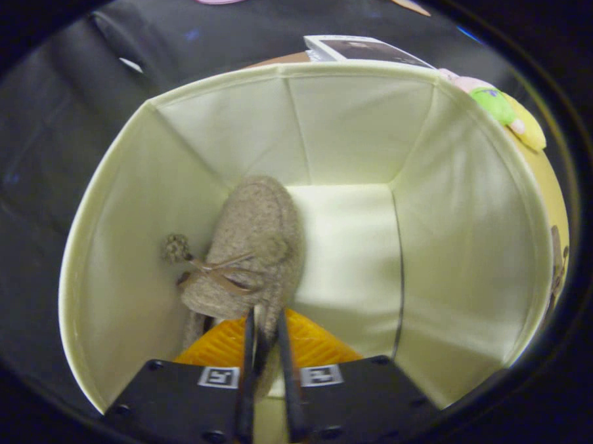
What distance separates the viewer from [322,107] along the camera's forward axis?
0.125 m

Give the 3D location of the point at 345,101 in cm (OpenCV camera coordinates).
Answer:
(3.5, -9.0, 11.7)

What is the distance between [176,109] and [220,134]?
0.138 feet

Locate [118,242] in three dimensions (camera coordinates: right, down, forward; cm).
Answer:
(-10.6, 1.4, 9.6)

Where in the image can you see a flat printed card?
[360,49]

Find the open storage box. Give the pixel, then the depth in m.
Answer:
[117,199], 0.096 m

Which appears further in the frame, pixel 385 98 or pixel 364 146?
pixel 364 146

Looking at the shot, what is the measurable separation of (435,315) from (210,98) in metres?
0.228

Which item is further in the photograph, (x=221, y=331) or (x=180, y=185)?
(x=180, y=185)

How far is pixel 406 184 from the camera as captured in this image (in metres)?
0.180

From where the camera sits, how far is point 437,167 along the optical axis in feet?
0.405

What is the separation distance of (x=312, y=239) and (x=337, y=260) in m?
0.034

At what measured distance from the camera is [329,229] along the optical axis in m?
0.212

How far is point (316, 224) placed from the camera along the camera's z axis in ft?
0.702

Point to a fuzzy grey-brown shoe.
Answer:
(254,246)

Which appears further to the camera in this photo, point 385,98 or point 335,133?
point 335,133

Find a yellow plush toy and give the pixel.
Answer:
(518, 124)

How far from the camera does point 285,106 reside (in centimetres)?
12.5

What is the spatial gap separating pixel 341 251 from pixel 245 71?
187 millimetres

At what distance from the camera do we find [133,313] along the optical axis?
0.098 m

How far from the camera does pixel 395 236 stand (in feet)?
0.648
